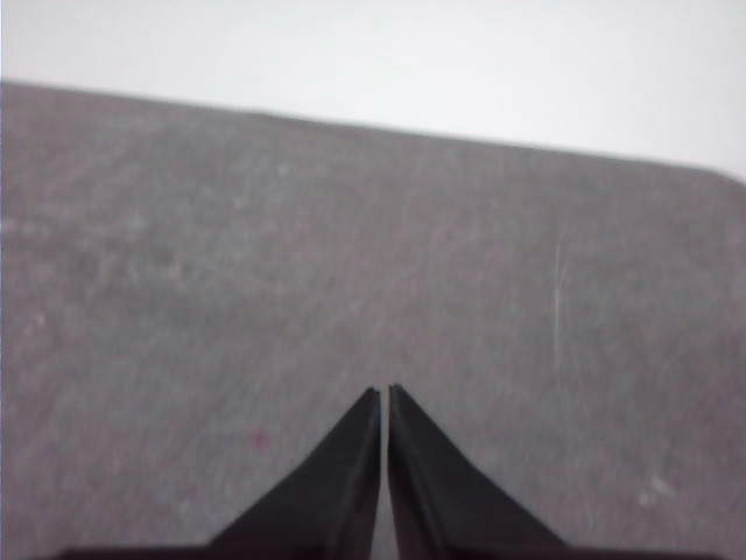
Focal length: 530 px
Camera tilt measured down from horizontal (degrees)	33°
